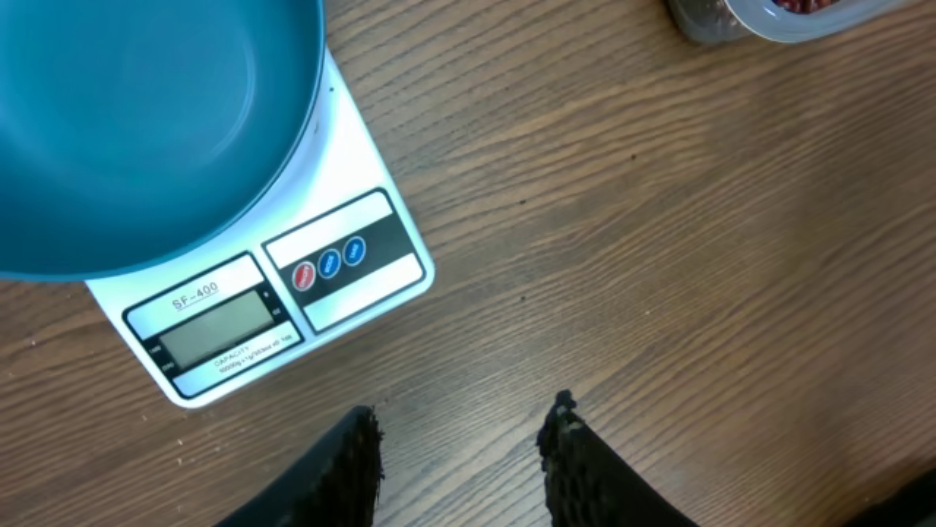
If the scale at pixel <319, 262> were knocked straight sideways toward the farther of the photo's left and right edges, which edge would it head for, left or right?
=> right
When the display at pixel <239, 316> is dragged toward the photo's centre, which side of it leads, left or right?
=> right
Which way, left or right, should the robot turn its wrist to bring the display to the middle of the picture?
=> left
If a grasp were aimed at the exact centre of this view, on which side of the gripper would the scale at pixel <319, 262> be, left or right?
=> left
